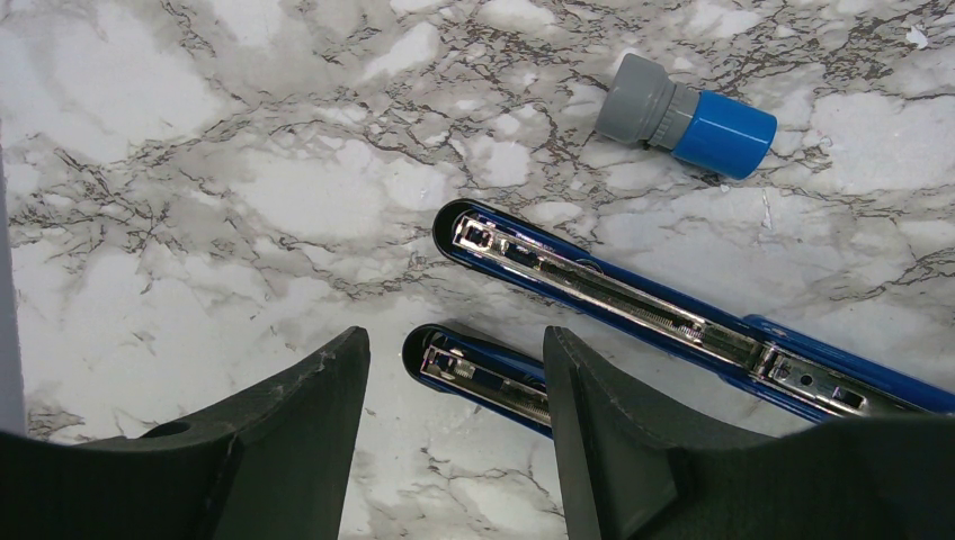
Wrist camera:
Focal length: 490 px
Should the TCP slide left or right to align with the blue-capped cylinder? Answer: right
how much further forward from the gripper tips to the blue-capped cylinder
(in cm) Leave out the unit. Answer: 7.9
